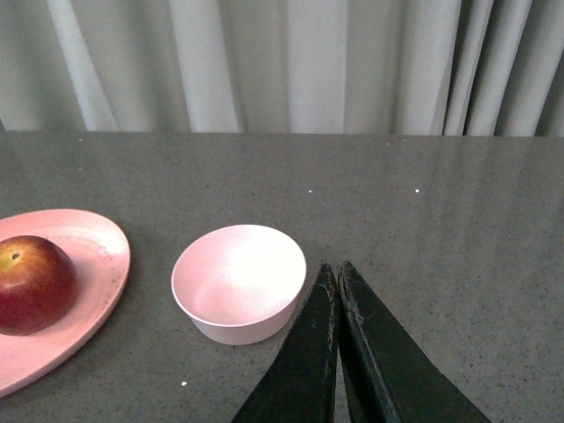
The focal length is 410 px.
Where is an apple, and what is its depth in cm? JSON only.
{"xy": [24, 284], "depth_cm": 33.8}
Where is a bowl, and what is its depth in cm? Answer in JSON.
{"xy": [239, 282], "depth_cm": 41.3}
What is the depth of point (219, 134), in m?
0.72
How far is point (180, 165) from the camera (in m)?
0.62
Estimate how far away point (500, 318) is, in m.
0.38
